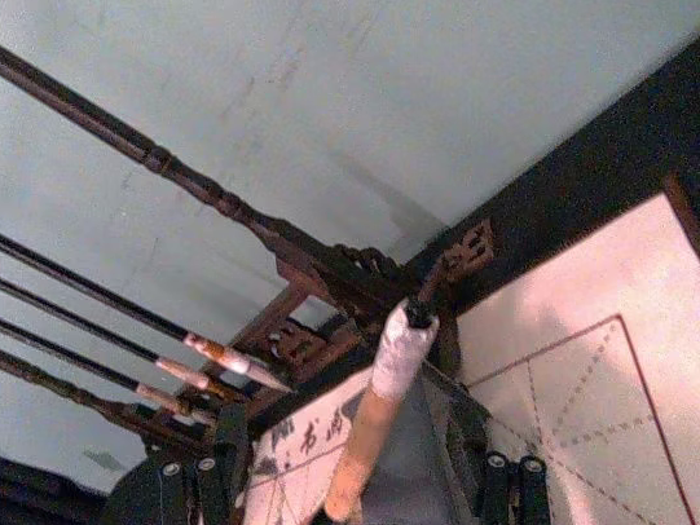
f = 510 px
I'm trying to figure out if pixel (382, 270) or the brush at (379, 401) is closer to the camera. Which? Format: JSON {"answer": "brush at (379, 401)"}
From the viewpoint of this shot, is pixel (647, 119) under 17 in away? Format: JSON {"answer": true}
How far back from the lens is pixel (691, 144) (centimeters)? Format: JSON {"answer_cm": 25.3}
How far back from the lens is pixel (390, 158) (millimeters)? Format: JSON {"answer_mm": 364}
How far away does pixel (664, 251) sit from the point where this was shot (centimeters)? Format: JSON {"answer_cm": 23.1}
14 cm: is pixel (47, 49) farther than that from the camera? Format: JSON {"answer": true}
